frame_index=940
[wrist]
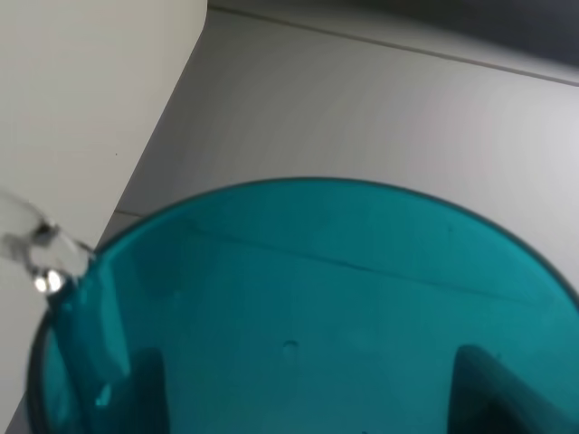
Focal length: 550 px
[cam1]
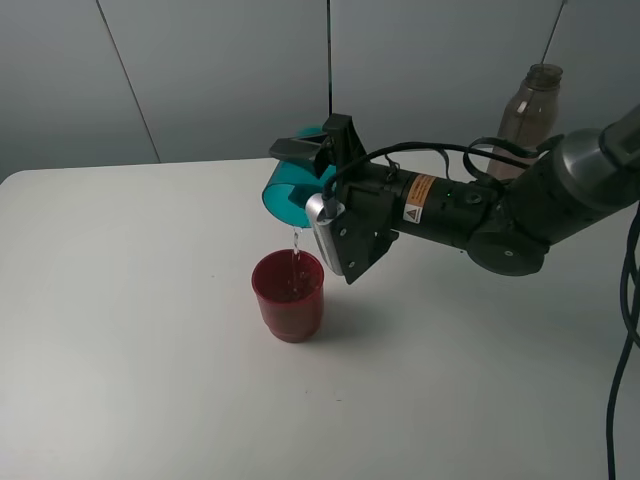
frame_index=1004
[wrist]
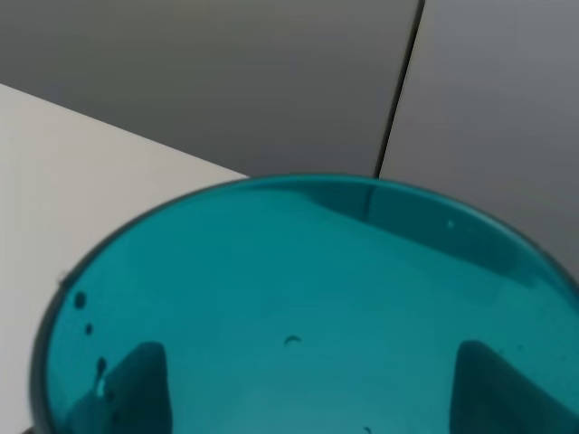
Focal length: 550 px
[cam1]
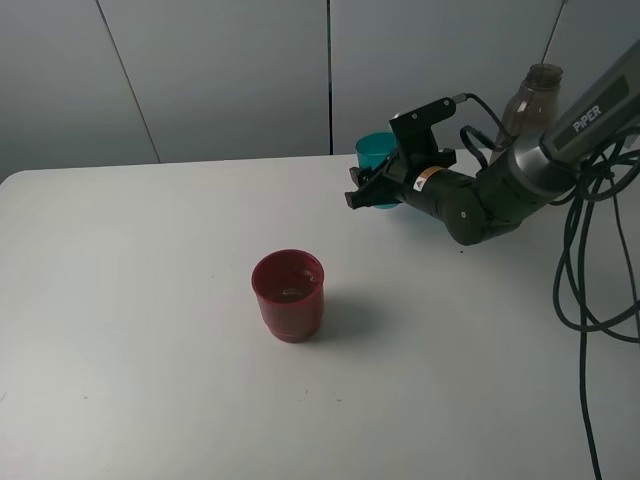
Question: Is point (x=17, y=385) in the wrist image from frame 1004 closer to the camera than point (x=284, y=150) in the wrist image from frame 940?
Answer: Yes.

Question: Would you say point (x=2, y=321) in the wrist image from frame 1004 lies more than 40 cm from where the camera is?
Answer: No.

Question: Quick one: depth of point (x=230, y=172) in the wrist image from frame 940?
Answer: 65.8 cm.

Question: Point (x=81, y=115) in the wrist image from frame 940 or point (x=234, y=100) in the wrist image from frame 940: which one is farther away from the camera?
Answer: Point (x=234, y=100) in the wrist image from frame 940.

